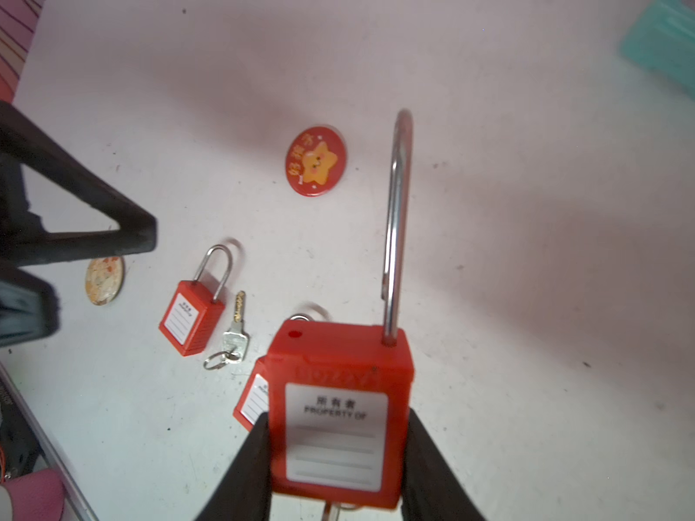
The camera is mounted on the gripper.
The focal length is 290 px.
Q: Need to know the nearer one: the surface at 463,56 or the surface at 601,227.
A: The surface at 601,227
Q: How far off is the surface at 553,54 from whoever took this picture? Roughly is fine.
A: Around 175 millimetres
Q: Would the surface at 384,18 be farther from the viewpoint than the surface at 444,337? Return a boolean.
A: True
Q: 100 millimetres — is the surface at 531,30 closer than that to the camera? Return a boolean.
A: False
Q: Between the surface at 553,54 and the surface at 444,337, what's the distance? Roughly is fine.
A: Around 167 millimetres
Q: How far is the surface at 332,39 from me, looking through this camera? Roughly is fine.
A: Around 227 millimetres
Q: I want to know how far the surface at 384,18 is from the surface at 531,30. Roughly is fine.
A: Around 97 millimetres
